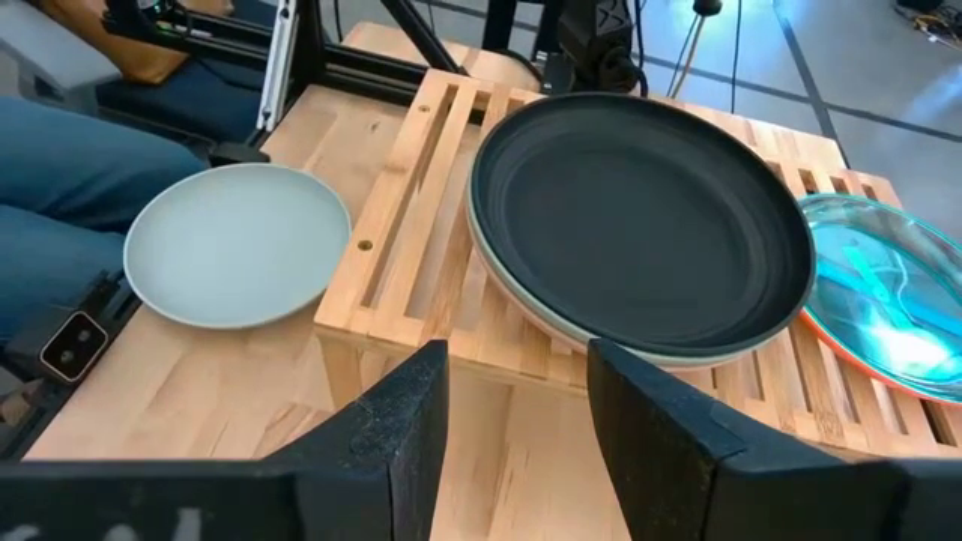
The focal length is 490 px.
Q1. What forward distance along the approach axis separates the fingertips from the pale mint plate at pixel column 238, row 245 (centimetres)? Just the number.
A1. 35.2

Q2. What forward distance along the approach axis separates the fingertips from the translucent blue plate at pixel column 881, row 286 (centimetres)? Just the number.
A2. 20.0

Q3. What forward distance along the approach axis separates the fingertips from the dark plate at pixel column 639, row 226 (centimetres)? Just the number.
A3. 18.7

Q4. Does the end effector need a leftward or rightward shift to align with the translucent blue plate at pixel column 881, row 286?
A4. right

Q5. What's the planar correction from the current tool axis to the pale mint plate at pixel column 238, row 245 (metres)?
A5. left: 0.241, down: 0.084

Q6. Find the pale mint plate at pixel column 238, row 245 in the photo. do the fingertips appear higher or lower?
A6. Lower.

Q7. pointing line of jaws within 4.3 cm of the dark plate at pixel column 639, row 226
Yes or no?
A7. No.

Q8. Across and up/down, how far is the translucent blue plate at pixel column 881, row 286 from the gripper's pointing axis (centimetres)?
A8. right: 25.7, down: 6.4

